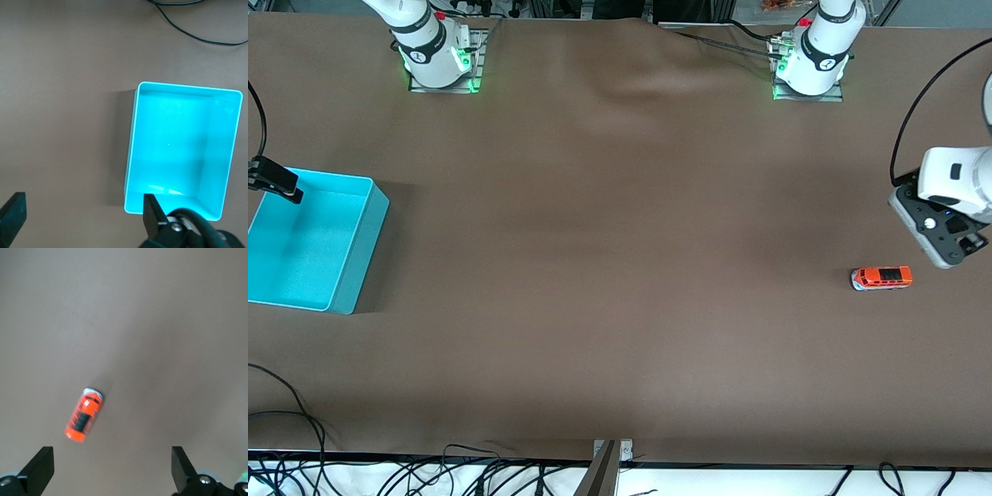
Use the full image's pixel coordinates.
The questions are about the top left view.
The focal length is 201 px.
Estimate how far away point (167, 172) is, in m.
0.58
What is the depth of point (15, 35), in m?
0.53
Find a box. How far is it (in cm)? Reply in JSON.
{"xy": [180, 150], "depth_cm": 56.7}
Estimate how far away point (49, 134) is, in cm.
56.6
